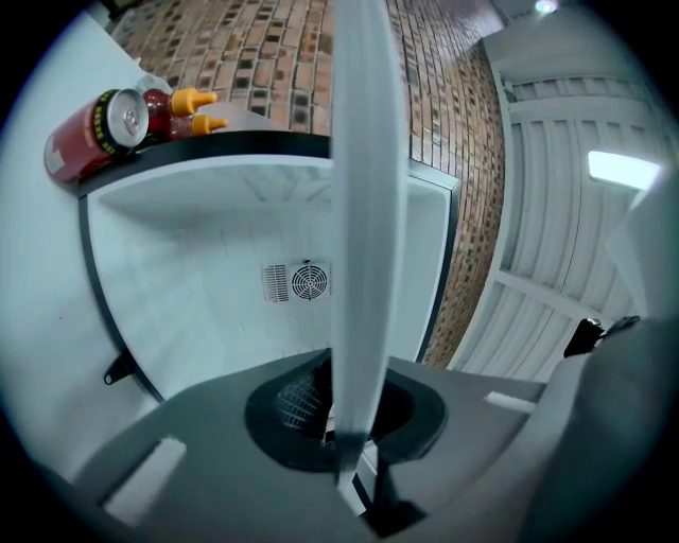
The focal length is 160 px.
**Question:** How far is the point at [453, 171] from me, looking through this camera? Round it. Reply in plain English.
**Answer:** It's 57 centimeters away.

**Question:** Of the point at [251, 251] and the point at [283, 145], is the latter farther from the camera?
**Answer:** no

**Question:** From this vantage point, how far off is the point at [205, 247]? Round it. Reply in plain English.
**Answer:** I'd say 26 centimeters.

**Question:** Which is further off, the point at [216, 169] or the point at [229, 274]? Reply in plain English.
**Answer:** The point at [229, 274], I'd say.

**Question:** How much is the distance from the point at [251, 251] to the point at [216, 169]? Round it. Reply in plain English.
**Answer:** Straight line: 22 centimeters.

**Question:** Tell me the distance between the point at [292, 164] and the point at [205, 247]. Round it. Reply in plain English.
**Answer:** My estimate is 27 centimeters.

